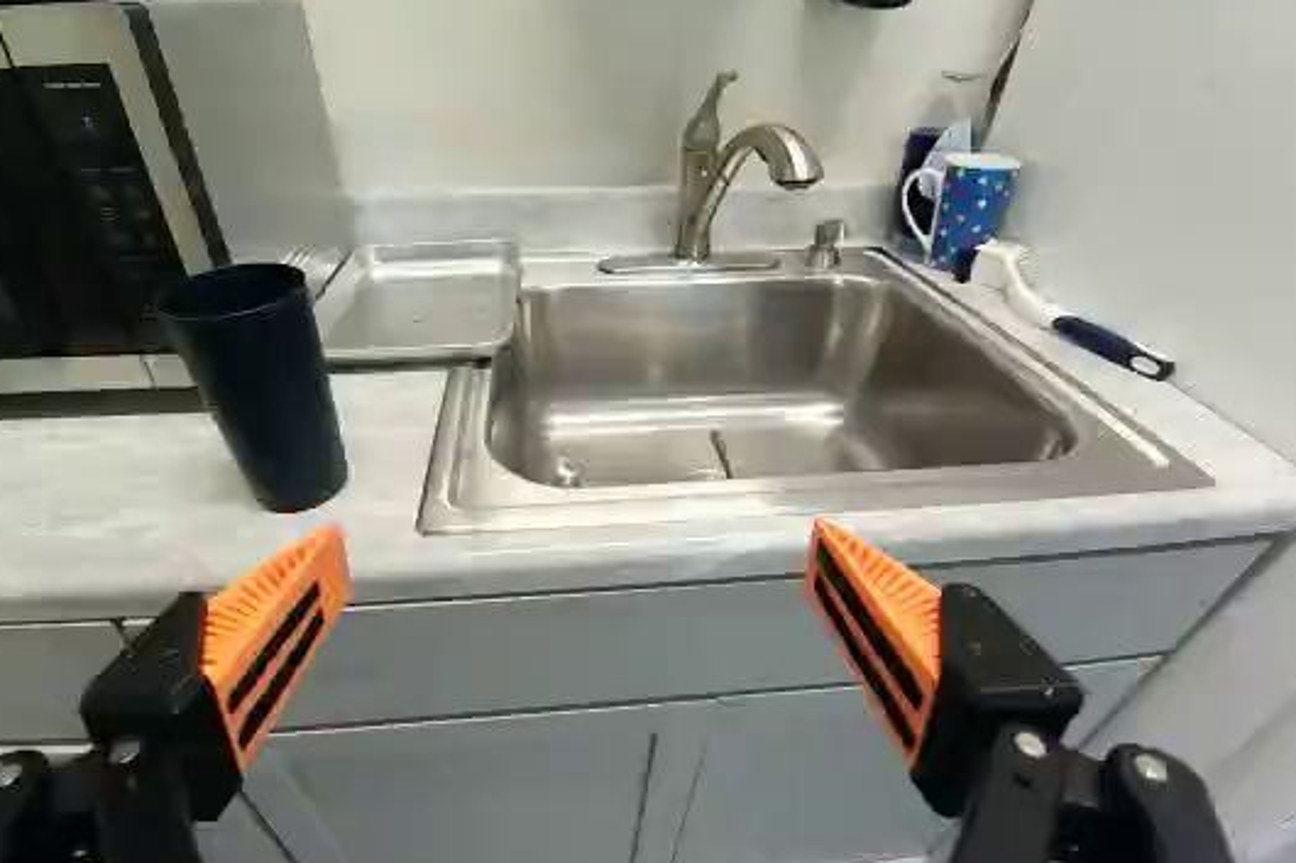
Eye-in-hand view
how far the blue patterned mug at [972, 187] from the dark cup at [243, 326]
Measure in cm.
84.2

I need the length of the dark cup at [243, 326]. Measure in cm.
17.8

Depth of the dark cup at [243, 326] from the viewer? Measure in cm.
34.8

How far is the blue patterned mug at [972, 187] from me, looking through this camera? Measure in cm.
74.0

